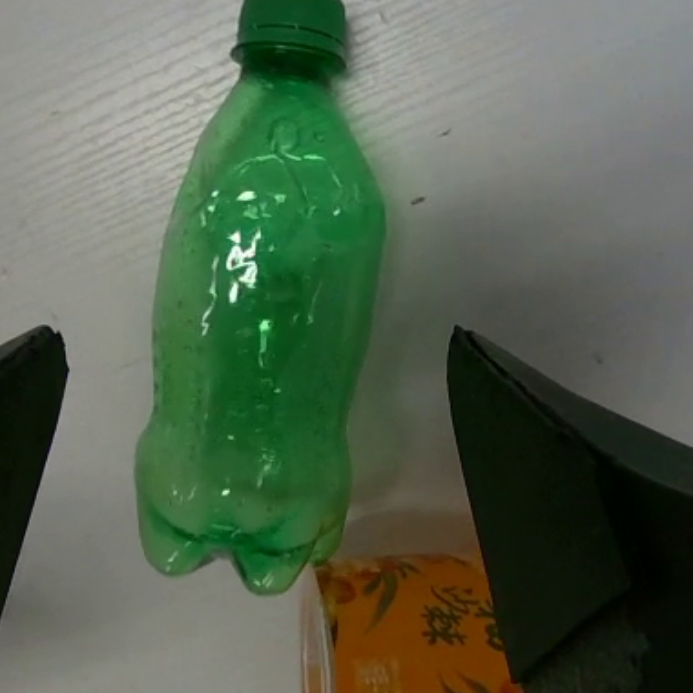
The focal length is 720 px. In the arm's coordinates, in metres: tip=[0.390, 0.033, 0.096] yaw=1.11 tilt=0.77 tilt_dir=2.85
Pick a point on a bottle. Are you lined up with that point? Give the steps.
Bottle: pixel (274, 239)
Where the gripper would land, going straight down: (277, 321)
Offset right in the image ≈ -0.001 m
Offset up in the image ≈ 0.020 m
Image right, in the arm's axes = (cos(yaw), sin(yaw)) = (cos(1.11), sin(1.11)) = (0.445, 0.896)
Image up, in the arm's axes = (-sin(yaw), cos(yaw)) = (-0.896, 0.445)
Move = offset right × image right + offset up × image up = -0.001 × (0.445, 0.896) + 0.020 × (-0.896, 0.445) = (-0.018, 0.008) m
Target = tip + move = (0.390, 0.033) + (-0.018, 0.008) = (0.372, 0.041) m
Distance to move = √((-0.018)² + 0.008²) = 0.01970 m
Lined up (within 0.02 m)? 0.01970 < 0.02, so yes
